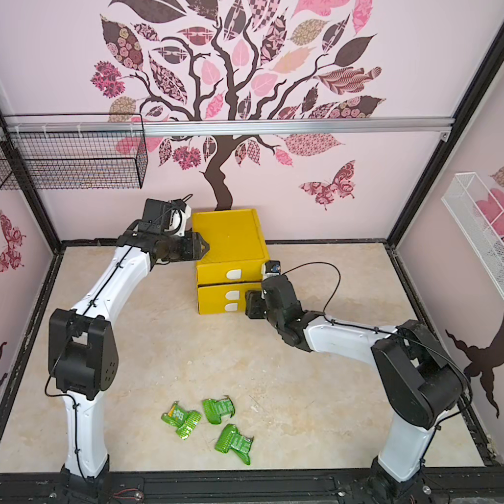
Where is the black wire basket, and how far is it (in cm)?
(33, 153), 106.7 cm
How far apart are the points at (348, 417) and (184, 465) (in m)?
0.406
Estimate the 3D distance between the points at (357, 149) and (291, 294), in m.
0.548
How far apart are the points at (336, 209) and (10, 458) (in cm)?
114.6
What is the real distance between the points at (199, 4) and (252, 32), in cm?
13.2
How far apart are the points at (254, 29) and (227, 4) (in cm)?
8.1
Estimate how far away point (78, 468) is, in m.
0.632
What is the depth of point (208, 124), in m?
0.960
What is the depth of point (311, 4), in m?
0.762
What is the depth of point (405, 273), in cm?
121.0
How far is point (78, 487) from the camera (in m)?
0.646
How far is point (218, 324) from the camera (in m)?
1.026
